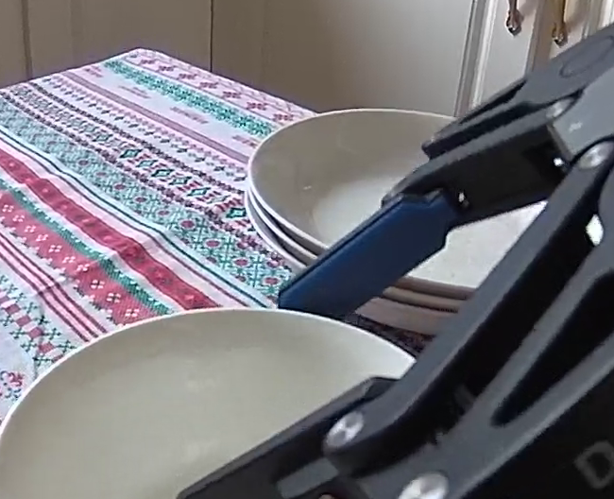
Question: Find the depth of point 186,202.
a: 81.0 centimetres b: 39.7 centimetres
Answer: b

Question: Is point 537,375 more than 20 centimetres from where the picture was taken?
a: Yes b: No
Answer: b

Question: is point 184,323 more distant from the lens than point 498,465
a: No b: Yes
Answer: b

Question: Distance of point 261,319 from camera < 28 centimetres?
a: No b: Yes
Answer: b

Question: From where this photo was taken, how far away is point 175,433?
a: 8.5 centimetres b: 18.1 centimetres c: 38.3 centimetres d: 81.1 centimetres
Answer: b

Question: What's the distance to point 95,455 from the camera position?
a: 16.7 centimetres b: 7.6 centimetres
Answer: a

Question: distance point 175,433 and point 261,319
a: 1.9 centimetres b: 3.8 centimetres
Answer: b

